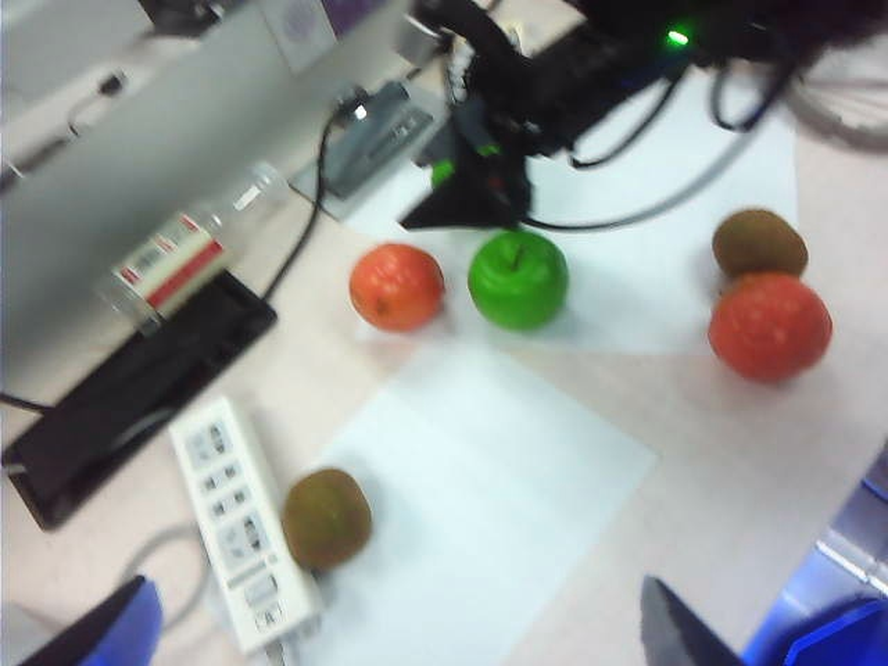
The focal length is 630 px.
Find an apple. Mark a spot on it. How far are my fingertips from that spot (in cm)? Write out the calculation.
Where the fingertips would meet: at (394, 587), depth ≈ 9.5 cm
Apple: at (519, 279), depth ≈ 47.4 cm
Forward = object depth - fingertip depth = 47.4 - 9.5 = 37.9 cm
Right of the fingertips ≈ 5.7 cm
Down from the fingertips ≈ -8.0 cm
Straight-line distance = √(forward² + right² + down²) = √(37.9² + 5.7² + (-8.0)²) = 39.2 cm
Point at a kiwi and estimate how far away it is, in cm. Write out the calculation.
Position in the image: (328, 516)
Opposite edges: (304, 476), (346, 561)
Apparent size = √((346 - 304)² + (561 - 476)²) = 95 px
True size ≈ 6.7 cm
Distance = focal length · true size / apparent size = 630 · 6.7 / 95 = 44.4 cm
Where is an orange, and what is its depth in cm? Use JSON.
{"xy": [770, 325], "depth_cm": 41.4}
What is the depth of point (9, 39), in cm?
55.9
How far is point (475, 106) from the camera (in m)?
0.39
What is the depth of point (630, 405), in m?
0.48
